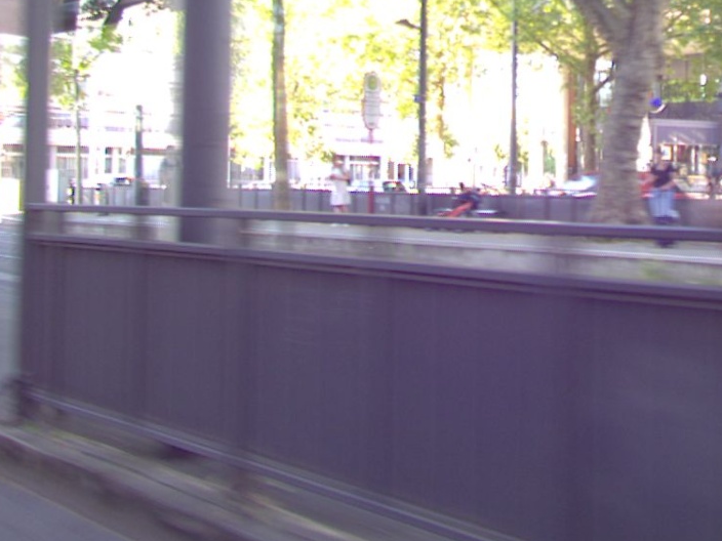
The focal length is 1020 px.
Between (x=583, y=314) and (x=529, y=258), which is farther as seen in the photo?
(x=529, y=258)

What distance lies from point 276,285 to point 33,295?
13.5 feet

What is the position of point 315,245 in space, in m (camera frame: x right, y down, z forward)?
(-0.78, -0.47, 19.40)

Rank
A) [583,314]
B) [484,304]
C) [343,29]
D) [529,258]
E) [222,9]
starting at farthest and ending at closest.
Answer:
1. [343,29]
2. [529,258]
3. [484,304]
4. [583,314]
5. [222,9]

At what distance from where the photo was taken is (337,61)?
1806 inches

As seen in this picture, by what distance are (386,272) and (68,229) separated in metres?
10.0

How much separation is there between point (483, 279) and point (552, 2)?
2795cm

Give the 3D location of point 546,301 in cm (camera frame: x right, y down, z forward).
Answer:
(202, 34, 1108)

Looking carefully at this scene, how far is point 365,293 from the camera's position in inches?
484

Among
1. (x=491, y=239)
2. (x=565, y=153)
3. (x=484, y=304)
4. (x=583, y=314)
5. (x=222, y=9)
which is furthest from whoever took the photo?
(x=565, y=153)

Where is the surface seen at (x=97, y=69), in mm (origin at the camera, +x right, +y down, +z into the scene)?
(-9301, -7132, 38431)

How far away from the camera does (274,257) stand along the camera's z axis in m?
18.4

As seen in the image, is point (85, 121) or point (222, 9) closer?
point (222, 9)

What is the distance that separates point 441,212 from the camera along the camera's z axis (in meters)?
2.85

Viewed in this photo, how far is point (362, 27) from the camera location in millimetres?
44747

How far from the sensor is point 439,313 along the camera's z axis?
33.5 ft

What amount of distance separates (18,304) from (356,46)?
38777mm

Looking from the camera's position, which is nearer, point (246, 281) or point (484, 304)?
point (484, 304)

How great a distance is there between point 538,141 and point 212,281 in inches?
1423

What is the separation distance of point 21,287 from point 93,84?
22.8 metres

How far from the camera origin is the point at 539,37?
40.5 meters

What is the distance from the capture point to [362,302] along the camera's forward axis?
11.4 metres

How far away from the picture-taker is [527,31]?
38.6 meters
